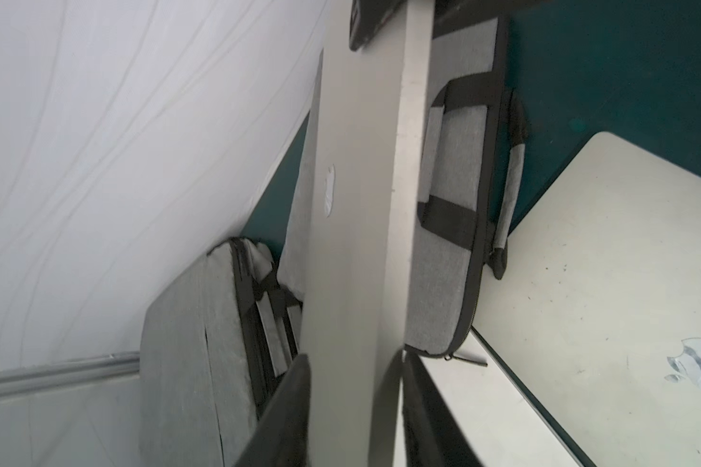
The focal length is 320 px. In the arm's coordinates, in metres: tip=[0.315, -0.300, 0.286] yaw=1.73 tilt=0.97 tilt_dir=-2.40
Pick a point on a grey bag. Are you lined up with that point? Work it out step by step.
Grey bag: pixel (476, 110)
Going straight down, the gripper lands at: (365, 374)
Error right in the picture ≈ -0.022 m, ignoring height (the point only appears right of the landing spot because of the viewpoint)
Error up in the picture ≈ 0.200 m
Picture right, in the arm's axes = (cos(yaw), sin(yaw)) = (cos(1.73), sin(1.73)) = (-0.159, 0.987)
Picture up, in the arm's axes = (-sin(yaw), cos(yaw)) = (-0.987, -0.159)
Move = error right × picture right + error up × picture up = -0.022 × (-0.159, 0.987) + 0.200 × (-0.987, -0.159) = (-0.194, -0.054) m
Goal = tip + move = (0.315, -0.300) + (-0.194, -0.054) = (0.121, -0.354) m
Distance to move = √((-0.194)² + (-0.054)²) = 0.201 m
Lined up (within 0.02 m)? 0.201 ≥ 0.02, so no
